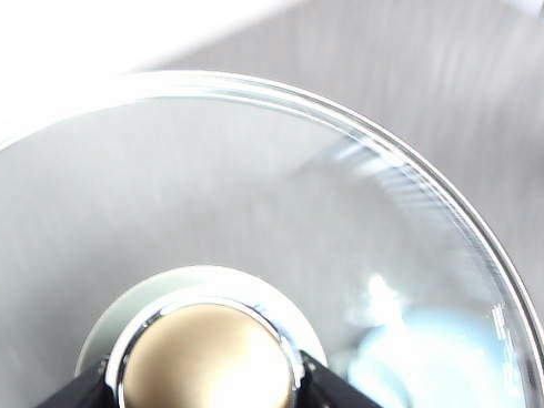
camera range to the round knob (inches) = 3.9
